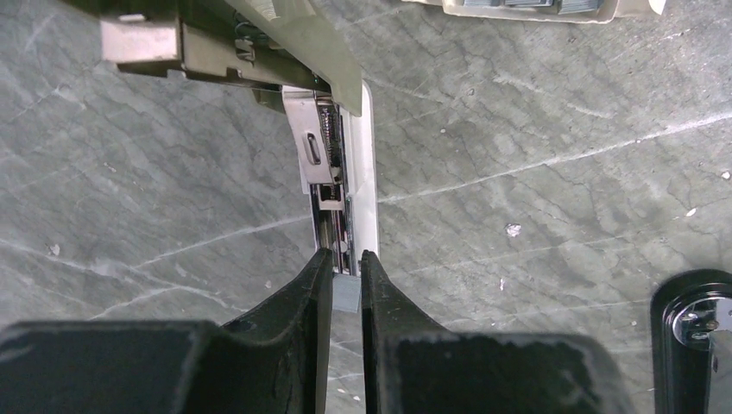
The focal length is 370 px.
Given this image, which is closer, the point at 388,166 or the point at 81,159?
the point at 388,166

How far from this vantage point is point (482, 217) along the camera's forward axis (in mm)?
168

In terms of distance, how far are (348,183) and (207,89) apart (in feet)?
0.27

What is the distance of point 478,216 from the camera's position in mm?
168

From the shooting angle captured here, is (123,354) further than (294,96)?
No

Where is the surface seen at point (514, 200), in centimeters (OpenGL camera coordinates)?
(6.5, 0.4, -16.2)

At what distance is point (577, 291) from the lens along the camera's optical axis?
0.17 meters

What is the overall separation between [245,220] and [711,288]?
21.2 centimetres

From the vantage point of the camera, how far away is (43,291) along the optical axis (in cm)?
24.7

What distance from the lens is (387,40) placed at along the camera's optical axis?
146 millimetres

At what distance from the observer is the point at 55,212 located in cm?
21.6

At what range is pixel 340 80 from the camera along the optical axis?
4.17 inches

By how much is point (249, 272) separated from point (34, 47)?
149 millimetres

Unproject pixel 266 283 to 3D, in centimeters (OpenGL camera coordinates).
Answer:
(-5.5, -4.1, -20.8)

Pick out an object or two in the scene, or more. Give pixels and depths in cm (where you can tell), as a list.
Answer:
- grey staple strip (345, 296)
- opened stapler (369, 155): 15.8 cm

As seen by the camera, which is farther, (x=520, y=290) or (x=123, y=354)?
(x=520, y=290)

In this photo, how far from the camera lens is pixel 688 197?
0.15 metres
